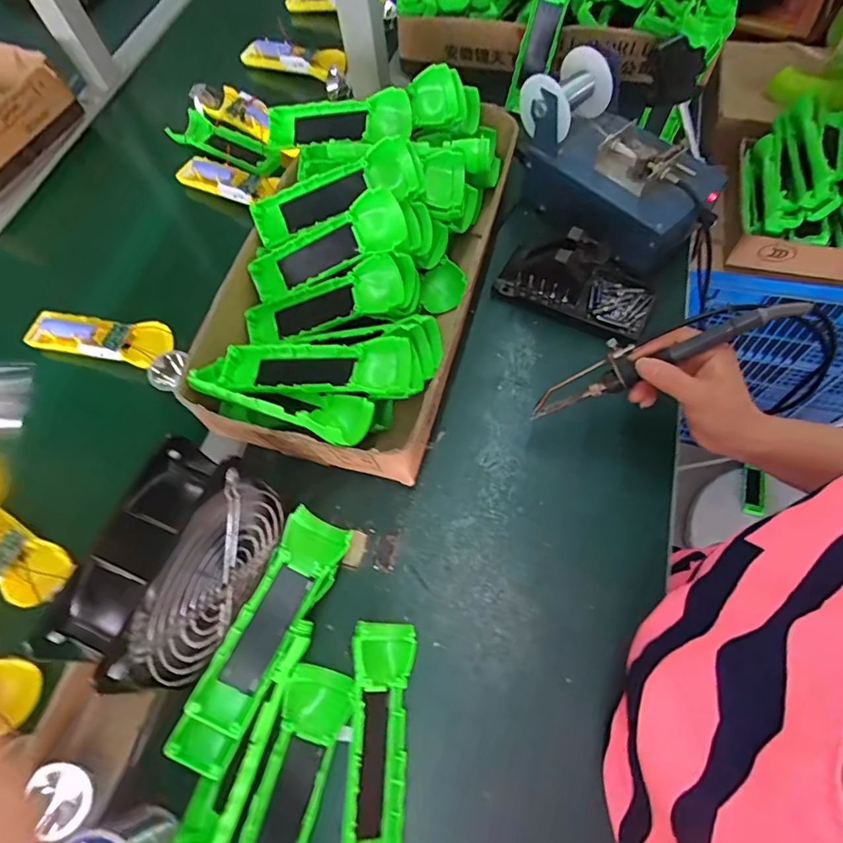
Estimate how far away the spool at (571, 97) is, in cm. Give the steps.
Opposite edges: (522, 124), (609, 67)
Actual span across the view: about 10.9 cm
Span in pixels = sqrt((609 - 522)^2 + (124 - 67)^2) = 104 px
Focal length: about 500 px
Distance from the camera = focal length * actual span / span in pixels = 500 * 10.9 / 104 = 52.4 cm
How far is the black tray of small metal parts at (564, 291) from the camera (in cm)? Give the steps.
Opposite edges: (511, 255), (651, 310)
Actual span across the view: about 15.5 cm
Span in pixels = sqrt((651 - 511)^2 + (310 - 255)^2) = 150 px
Distance from the camera = focal length * actual span / span in pixels = 500 * 15.5 / 150 = 51.7 cm
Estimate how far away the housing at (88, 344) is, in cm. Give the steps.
Opposite edges: (25, 334), (174, 347)
Actual span across the view: about 16.2 cm
Span in pixels = sqrt((174 - 25)^2 + (347 - 334)^2) = 150 px
Distance from the camera = focal length * actual span / span in pixels = 500 * 16.2 / 150 = 54.0 cm
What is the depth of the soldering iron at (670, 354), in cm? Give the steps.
Opposite edges: (541, 396), (814, 306)
Actual span across the view: about 23.1 cm
Span in pixels = sqrt((814 - 541)^2 + (396 - 306)^2) = 287 px
Distance from the camera = focal length * actual span / span in pixels = 500 * 23.1 / 287 = 40.2 cm
